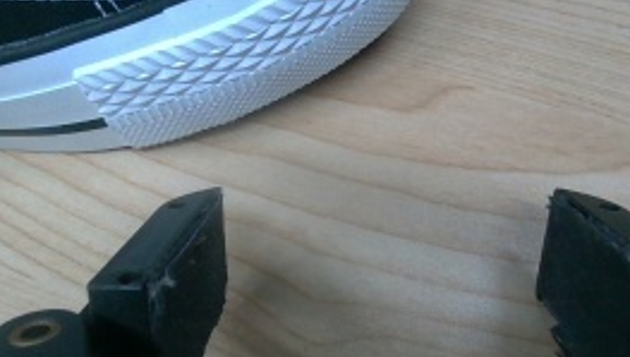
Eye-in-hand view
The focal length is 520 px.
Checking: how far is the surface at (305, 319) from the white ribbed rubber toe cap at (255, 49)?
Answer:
The straight-line distance between the surface at (305, 319) and the white ribbed rubber toe cap at (255, 49) is 5.8 centimetres.
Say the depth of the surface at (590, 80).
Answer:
From where the picture was taken, the surface at (590, 80) is about 13.5 centimetres away.
